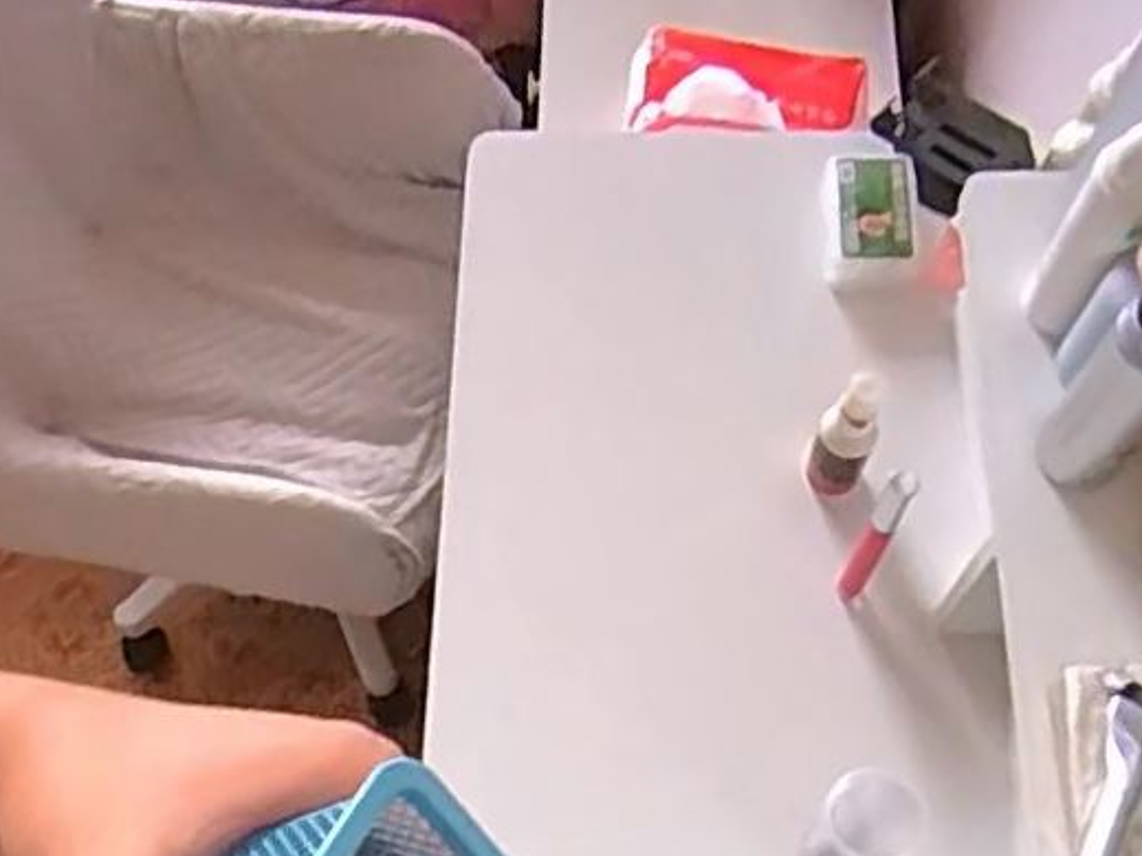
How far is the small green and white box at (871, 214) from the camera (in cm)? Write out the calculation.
Opposite edges: (871, 153), (871, 285)
Actual size ≈ 7.8 cm
Apparent size = 285 − 153 = 132 px
Focal length ≈ 1260 px
Distance = focal length × actual size / apparent size = 1260 × 7.8 / 132 = 74.5 cm
